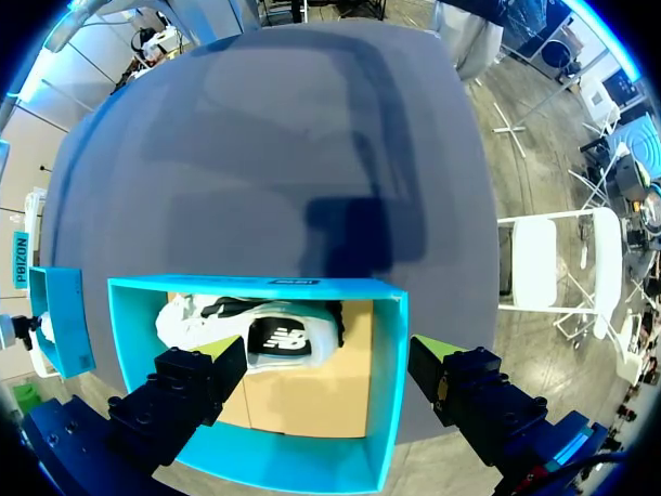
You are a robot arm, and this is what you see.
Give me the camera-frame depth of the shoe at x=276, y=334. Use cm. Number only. 28.5
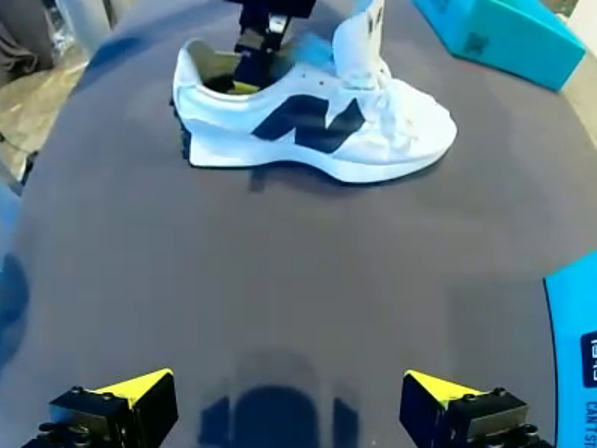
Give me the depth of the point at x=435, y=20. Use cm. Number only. 49.4
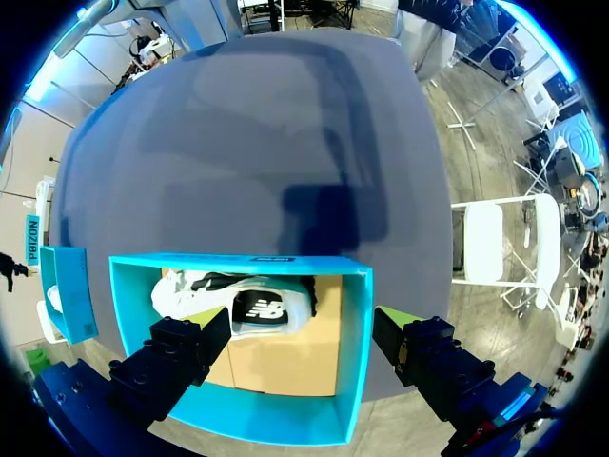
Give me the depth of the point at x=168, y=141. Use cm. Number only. 35.5
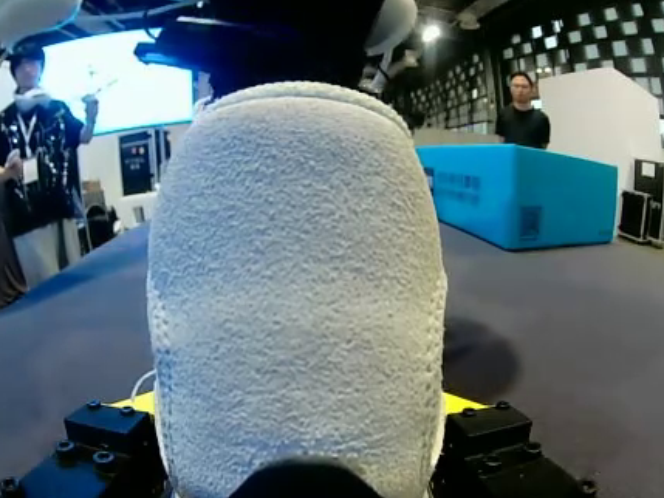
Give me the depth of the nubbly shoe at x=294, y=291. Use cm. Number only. 5.8
